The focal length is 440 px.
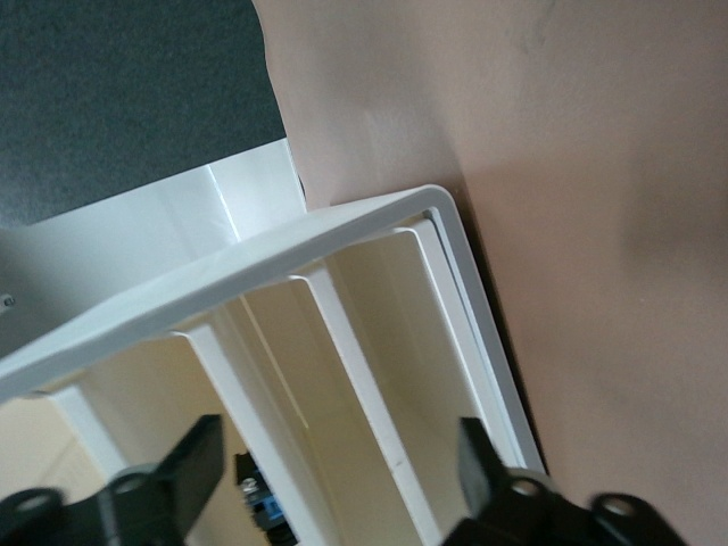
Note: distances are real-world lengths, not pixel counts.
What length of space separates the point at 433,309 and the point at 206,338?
0.14 m

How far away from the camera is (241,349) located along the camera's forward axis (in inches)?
9.72

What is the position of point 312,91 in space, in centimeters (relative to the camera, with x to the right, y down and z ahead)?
(-5.6, -18.9, 44.5)

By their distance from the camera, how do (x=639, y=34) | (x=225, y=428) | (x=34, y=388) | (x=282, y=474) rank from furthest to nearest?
(x=225, y=428), (x=282, y=474), (x=34, y=388), (x=639, y=34)

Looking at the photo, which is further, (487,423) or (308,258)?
(487,423)

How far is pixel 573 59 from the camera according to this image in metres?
0.15

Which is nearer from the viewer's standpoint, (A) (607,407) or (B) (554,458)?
(A) (607,407)

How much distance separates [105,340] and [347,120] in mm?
266

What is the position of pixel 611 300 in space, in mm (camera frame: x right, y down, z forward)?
(100, 9, 179)

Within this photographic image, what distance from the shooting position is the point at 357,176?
0.42 metres

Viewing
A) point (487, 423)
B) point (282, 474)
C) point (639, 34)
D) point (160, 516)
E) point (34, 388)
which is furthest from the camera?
point (487, 423)

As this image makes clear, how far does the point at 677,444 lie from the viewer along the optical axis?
177 mm

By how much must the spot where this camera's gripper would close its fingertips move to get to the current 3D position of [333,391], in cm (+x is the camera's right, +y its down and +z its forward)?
(-3.5, 9.1, 43.0)

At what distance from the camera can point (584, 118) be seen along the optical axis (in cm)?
15.6

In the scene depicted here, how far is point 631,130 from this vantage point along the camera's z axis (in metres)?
0.14

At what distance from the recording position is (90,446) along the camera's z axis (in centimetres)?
21.4

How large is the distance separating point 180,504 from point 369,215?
158mm

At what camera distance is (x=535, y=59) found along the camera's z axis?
166mm

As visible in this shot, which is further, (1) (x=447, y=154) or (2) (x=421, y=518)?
(2) (x=421, y=518)

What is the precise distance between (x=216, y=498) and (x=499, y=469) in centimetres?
22.8

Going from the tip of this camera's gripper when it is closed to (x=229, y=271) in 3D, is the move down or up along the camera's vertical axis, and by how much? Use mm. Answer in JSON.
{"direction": "up", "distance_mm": 66}

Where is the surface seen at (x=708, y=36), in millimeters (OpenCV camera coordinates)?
(87, -61, 112)

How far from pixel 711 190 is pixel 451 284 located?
0.491 feet

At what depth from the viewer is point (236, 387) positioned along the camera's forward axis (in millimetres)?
233

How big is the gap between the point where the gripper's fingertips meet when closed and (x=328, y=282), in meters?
0.10

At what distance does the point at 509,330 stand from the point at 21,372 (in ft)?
0.84

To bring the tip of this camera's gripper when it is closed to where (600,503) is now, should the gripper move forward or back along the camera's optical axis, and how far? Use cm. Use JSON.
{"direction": "back", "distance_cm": 6.4}
